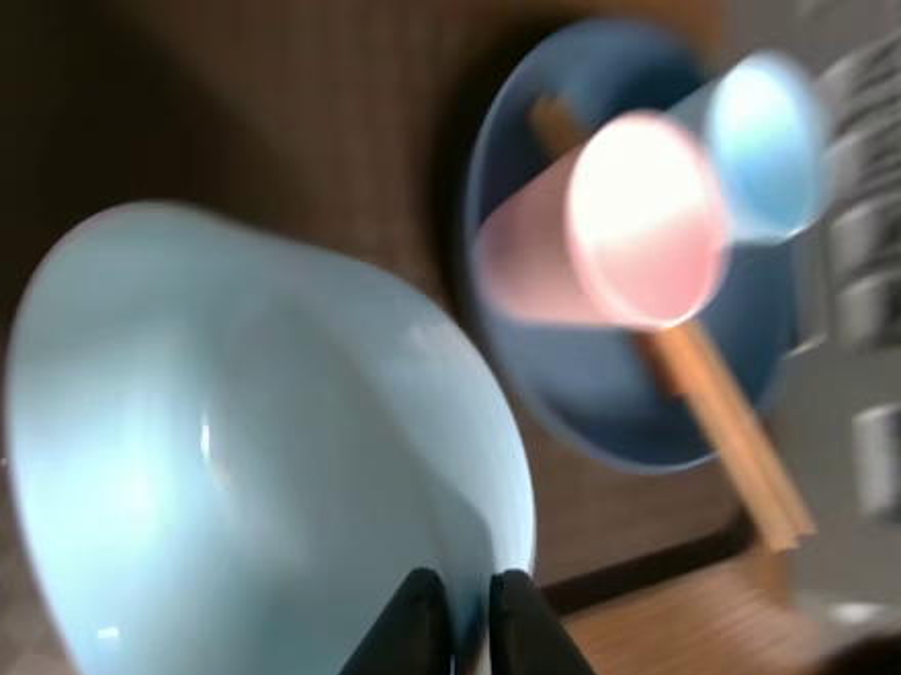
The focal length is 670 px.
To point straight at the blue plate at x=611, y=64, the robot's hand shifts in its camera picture up.
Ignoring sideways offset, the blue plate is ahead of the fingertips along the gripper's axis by eleven inches.
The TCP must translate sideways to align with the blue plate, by three inches right.
